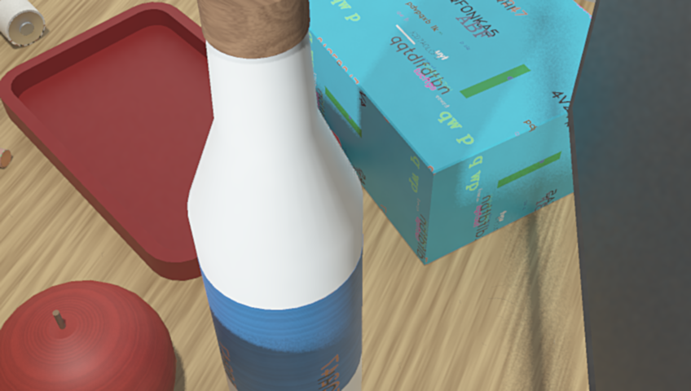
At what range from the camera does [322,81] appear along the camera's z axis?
47.8 centimetres

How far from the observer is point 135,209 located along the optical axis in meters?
0.475

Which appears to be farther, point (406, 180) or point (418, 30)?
point (418, 30)

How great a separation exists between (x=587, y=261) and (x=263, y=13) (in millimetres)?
142

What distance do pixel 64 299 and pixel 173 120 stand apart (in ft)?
0.595

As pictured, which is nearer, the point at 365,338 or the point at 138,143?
the point at 365,338

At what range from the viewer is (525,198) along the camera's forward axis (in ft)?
1.505

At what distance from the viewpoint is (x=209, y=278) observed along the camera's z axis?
0.308 meters

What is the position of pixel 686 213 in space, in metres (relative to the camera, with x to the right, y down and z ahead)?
(0.074, 0.004, 0.192)

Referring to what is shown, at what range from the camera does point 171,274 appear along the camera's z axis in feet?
1.459

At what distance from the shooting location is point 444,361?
41.7cm

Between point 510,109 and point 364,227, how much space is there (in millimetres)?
101

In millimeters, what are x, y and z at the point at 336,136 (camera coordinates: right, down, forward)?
(-5, -33, 490)

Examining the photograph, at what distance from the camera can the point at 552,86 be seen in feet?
1.419

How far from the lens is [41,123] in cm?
49.9

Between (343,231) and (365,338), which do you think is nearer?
(343,231)

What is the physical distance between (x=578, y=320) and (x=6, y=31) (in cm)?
38.3
